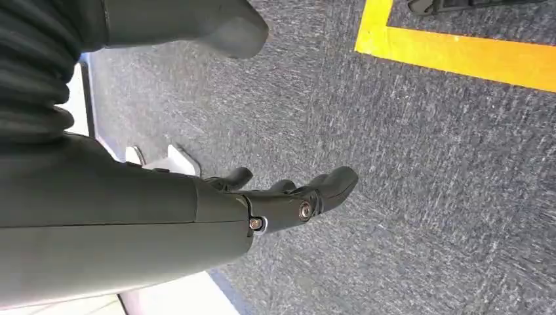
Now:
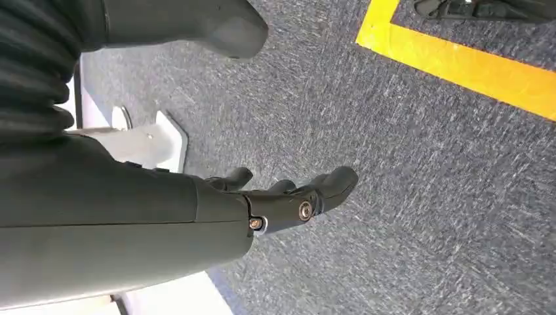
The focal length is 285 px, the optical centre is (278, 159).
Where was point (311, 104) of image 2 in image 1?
[318, 116]
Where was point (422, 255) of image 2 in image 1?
[457, 258]
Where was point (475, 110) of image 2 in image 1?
[488, 98]
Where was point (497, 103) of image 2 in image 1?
[511, 87]
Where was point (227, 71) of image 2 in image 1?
[231, 97]
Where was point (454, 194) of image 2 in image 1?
[481, 188]
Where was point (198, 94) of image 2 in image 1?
[206, 123]
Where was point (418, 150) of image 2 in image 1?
[435, 147]
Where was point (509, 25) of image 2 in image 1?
[509, 8]
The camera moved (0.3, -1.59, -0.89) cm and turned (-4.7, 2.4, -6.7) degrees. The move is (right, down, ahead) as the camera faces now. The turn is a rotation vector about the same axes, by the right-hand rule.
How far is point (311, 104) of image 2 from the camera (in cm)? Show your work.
In image 1: (318, 116)
Lens distortion: small
Without the rotation = (318, 116) rotated by (4.7, -2.4, 6.7) degrees = (313, 96)
Disparity in y = 96 - 104 = -8 px, too small to triangulate
Depth by eye ≈ 73.0 cm
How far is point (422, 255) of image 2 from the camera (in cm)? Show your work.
In image 1: (457, 258)
Lens distortion: small
Without the rotation = (457, 258) rotated by (4.7, -2.4, 6.7) degrees = (426, 249)
Disparity in y = 249 - 255 = -6 px, too small to triangulate
Depth by eye ≈ 58.1 cm
